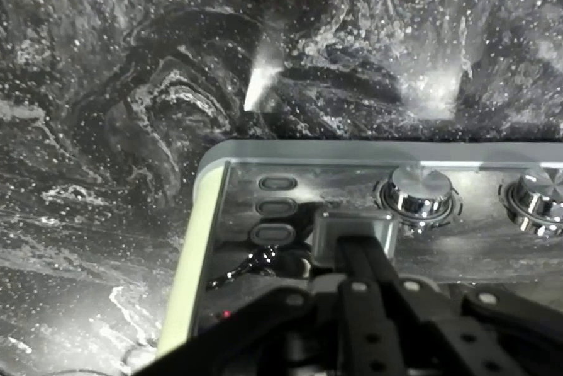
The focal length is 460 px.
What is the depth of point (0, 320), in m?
0.378
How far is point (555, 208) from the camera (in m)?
0.199
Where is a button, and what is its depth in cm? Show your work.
Pixel: (272, 182)
Edges: (258, 183), (296, 183)
Span in the image = 296 - 258 = 38 px
Physical span: about 1.8 cm
Depth = focal length * physical span / span in the image = 460 * 1.8 / 38 = 21.8 cm
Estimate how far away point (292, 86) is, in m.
0.233
